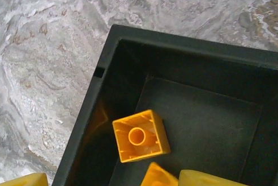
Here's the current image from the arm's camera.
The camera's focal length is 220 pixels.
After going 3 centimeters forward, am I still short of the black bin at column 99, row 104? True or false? True.
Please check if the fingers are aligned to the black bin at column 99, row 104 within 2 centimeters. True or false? True.
